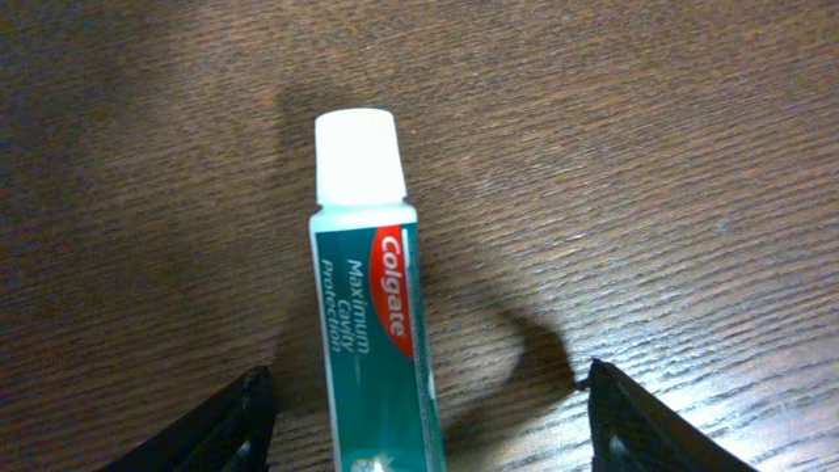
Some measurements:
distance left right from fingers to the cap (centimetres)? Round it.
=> left: 1
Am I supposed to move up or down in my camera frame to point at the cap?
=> up
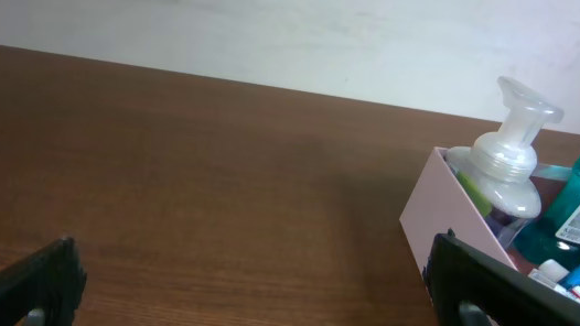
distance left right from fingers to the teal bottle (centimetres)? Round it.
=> right: 28
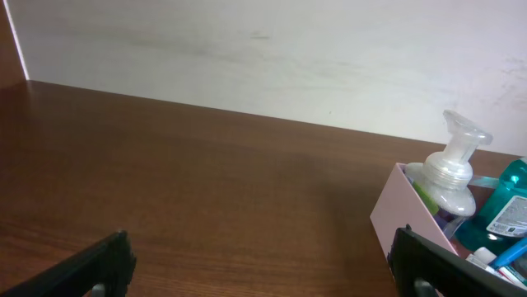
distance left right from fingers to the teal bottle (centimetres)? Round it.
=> right: 28
